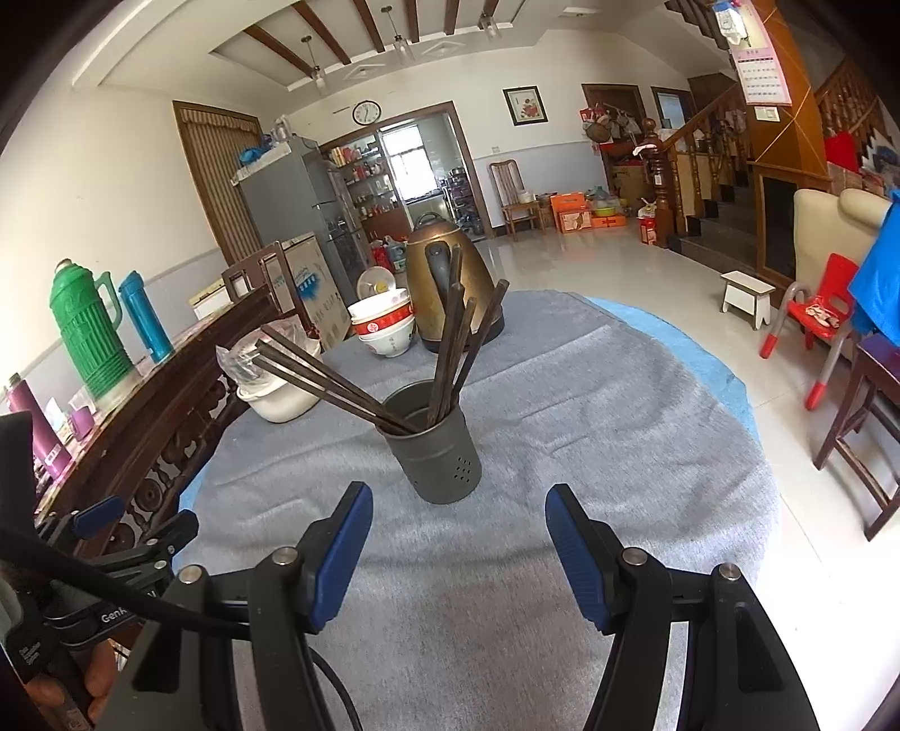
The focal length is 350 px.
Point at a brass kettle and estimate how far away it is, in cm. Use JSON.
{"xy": [432, 237], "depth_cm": 50.4}
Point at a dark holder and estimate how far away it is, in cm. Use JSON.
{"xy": [439, 460], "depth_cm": 30.2}
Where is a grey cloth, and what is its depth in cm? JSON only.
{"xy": [460, 628], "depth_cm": 22.8}
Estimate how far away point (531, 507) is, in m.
0.305
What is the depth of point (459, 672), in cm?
19.6
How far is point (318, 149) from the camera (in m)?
2.607
